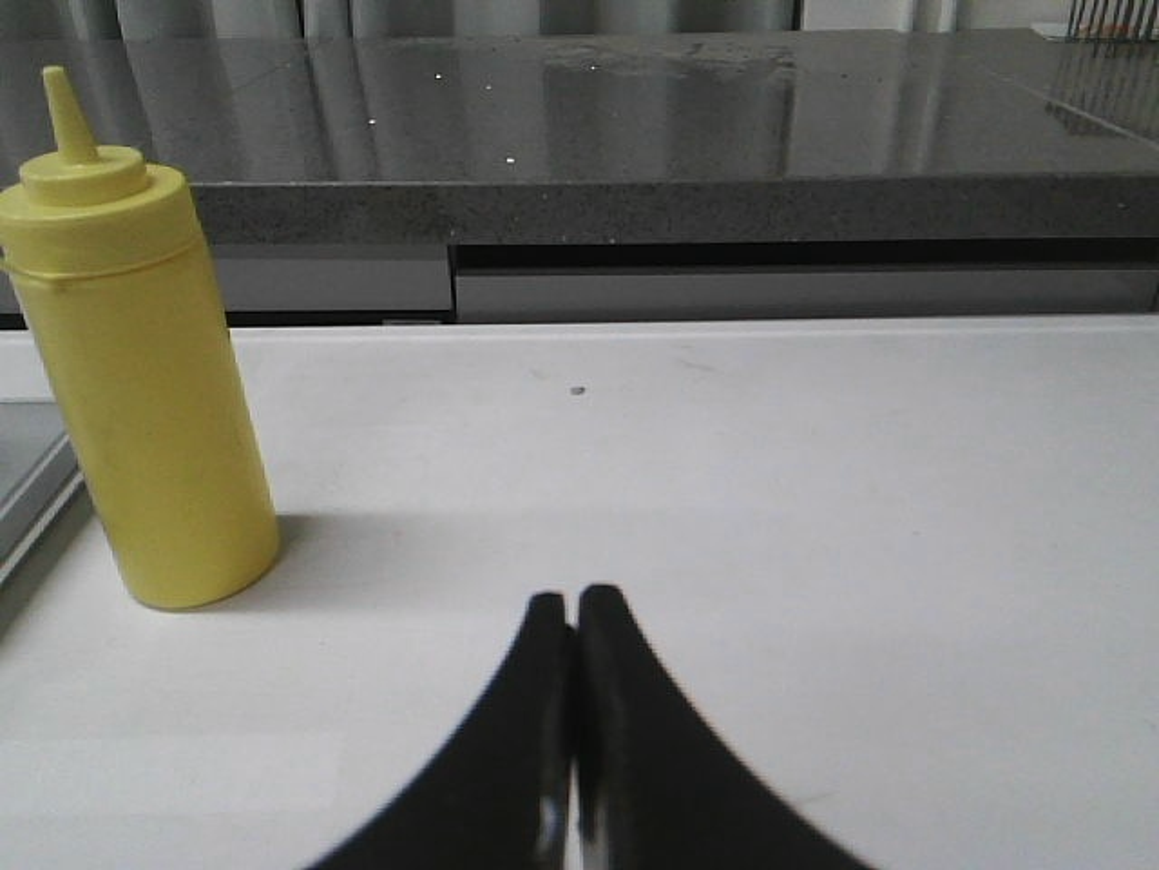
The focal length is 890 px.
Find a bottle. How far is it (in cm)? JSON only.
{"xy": [140, 372], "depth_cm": 30.1}
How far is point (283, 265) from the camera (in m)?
0.576
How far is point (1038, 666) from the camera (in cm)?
32.2
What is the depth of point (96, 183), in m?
0.283
